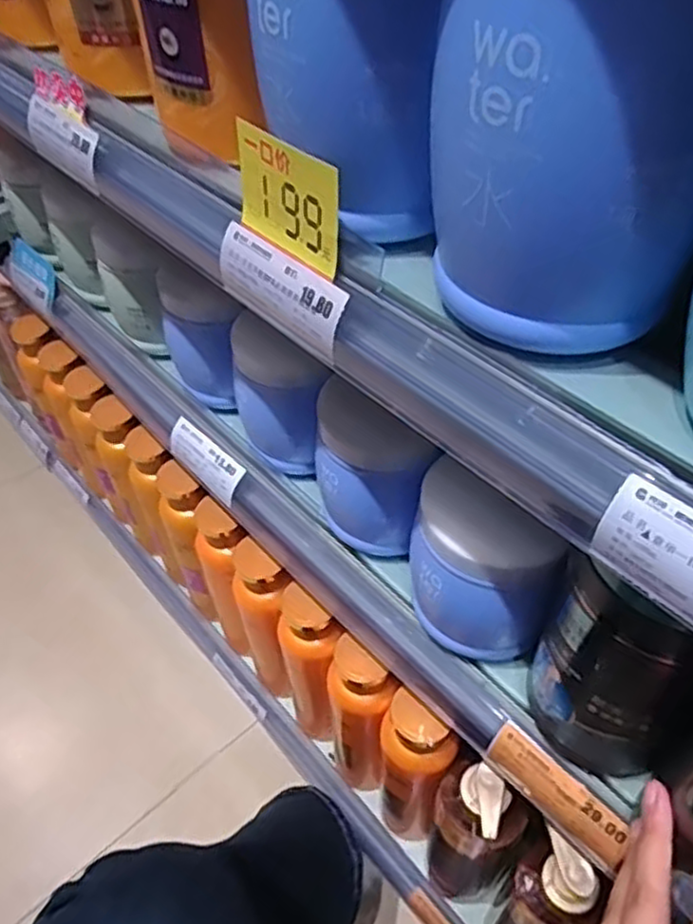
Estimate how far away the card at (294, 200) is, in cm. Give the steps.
Endpoints: (238, 118), (331, 281)
Physical span ≈ 8.5 cm
Span in pixels = sqrt((331 - 238)^2 + (281 - 118)^2) = 188 px
Focal length ≈ 710 px
Distance from the camera = focal length * physical span / span in pixels = 710 * 8.5 / 188 = 32.1 cm
